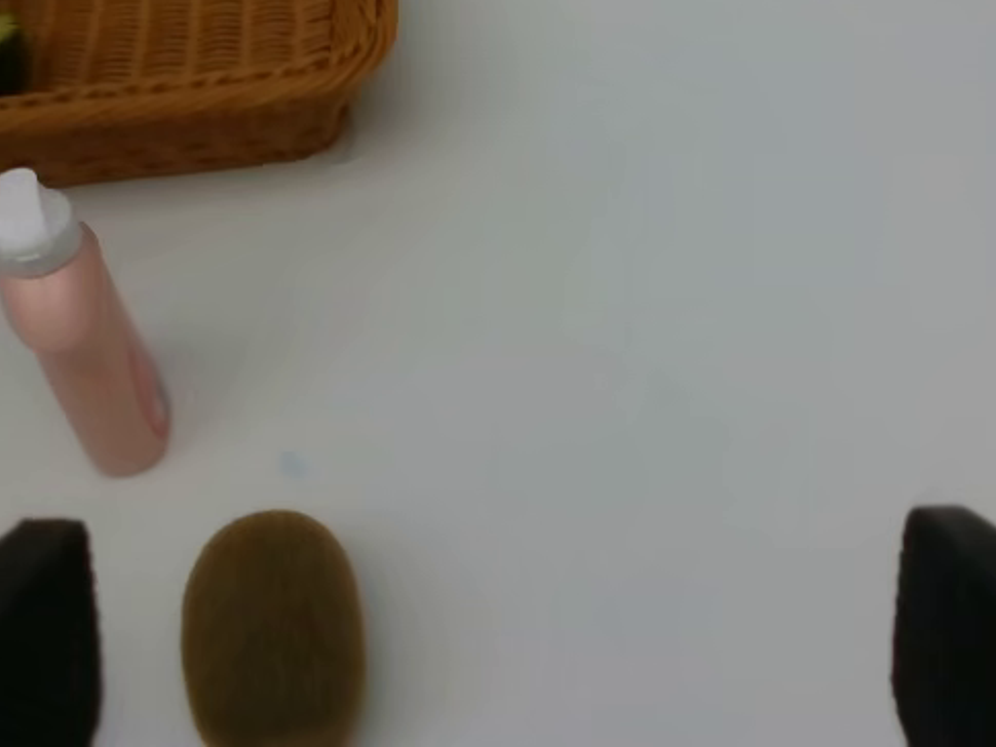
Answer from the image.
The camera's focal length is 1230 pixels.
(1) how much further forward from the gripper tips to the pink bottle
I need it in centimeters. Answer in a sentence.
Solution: For the fingertips to be even with the pink bottle, the arm must advance 24.3cm.
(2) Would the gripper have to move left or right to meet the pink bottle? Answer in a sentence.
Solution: To line up with the pink bottle, the gripper must shift left.
